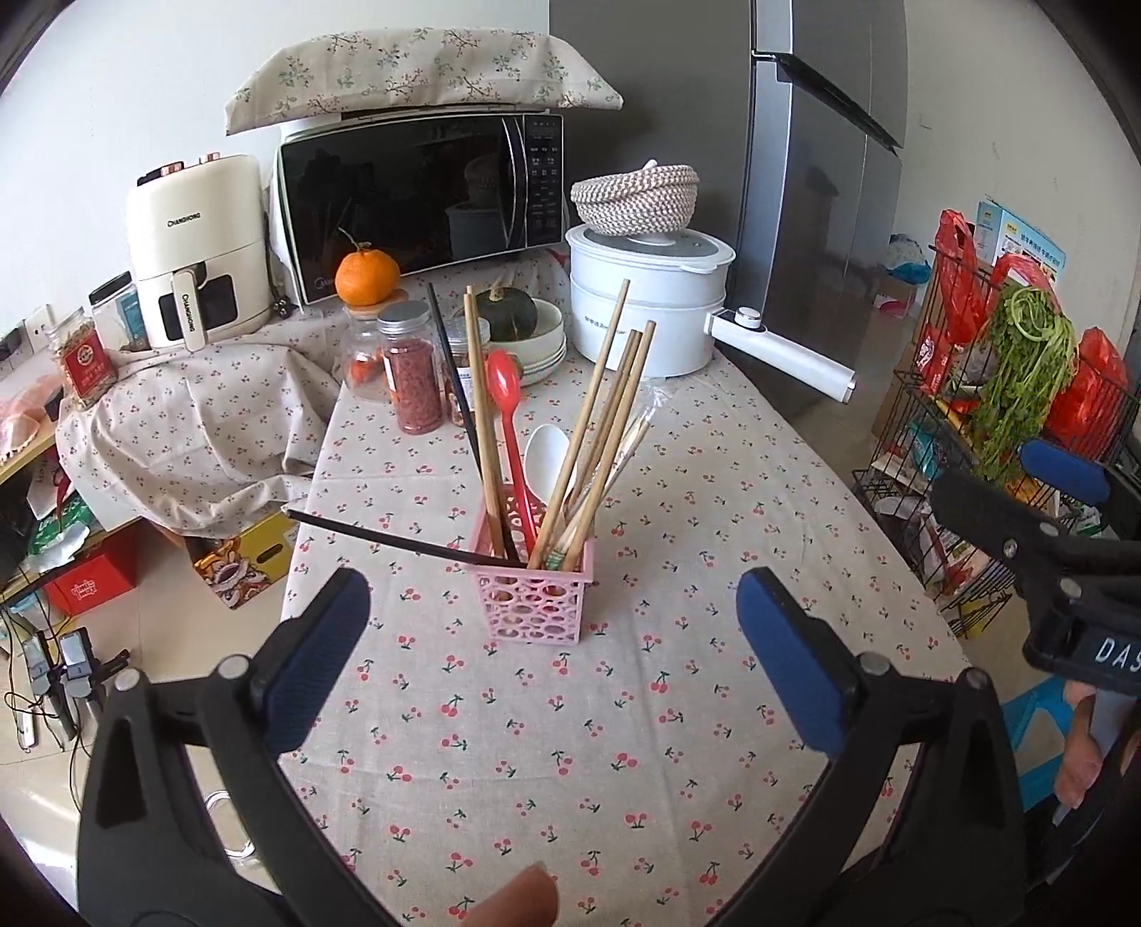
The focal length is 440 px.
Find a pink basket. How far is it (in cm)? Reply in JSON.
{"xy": [528, 606], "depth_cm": 27.1}
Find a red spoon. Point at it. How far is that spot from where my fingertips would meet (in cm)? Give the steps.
Where the fingertips would meet: at (550, 563), depth ≈ 13.1 cm
Red spoon: at (505, 391), depth ≈ 29.9 cm
Forward = object depth − fingertip depth = 29.9 − 13.1 = 16.8 cm
Right of the fingertips ≈ -3.1 cm
Down from the fingertips ≈ -7.4 cm
Straight-line distance = √(forward² + right² + down²) = √(16.8² + (-3.1)² + (-7.4)²) = 18.6 cm
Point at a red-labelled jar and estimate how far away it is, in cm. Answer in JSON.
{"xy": [406, 323], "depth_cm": 40.7}
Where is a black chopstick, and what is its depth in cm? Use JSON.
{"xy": [413, 545], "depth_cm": 20.5}
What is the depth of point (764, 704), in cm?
25.2
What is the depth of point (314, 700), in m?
0.071
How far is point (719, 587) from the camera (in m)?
0.339
